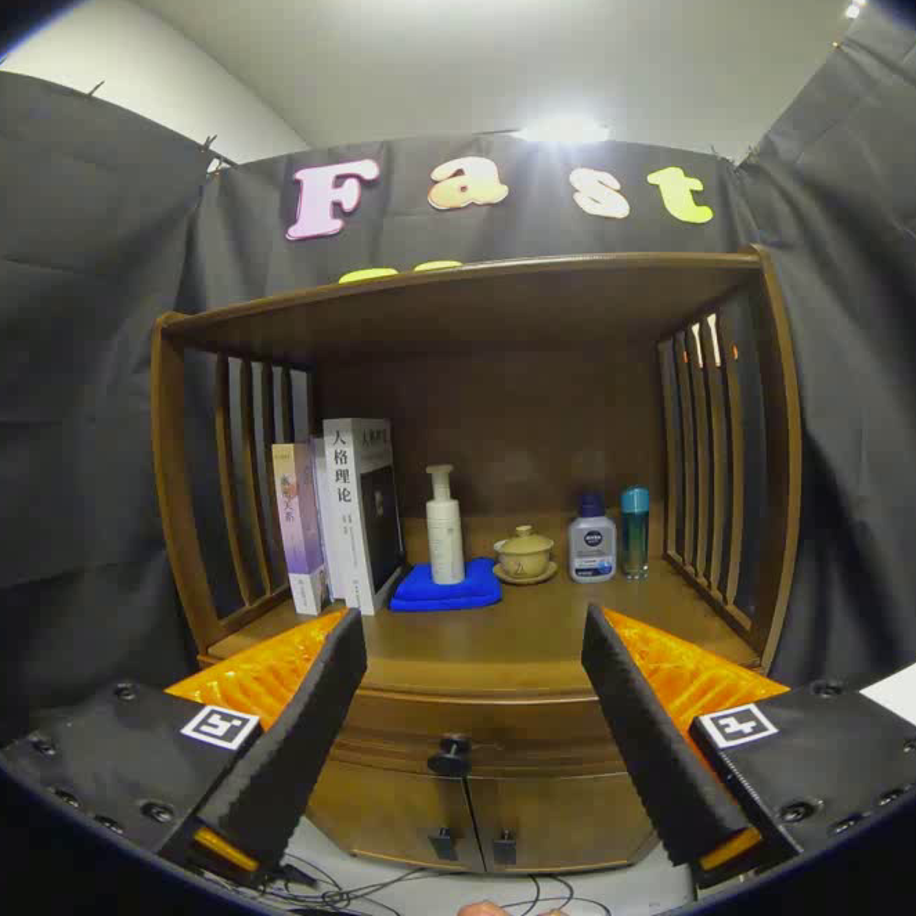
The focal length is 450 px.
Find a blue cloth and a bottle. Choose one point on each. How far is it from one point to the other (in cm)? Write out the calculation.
Blue cloth: at (419, 595), depth ≈ 51.2 cm
Bottle: at (591, 530), depth ≈ 55.9 cm
Offset in the image plane ≈ 23.0 cm
Depth offset = 55.9 - 51.2 = 4.7 cm
Straight-line distance = sqrt(offset in the image plane^2 + depth offset^2) = sqrt(23.0^2 + 4.7^2) = 23.5 cm
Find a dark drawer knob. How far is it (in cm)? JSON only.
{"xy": [450, 765], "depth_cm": 28.5}
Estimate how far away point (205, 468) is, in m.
0.929
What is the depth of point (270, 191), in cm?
112.1
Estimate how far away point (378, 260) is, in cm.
117.7
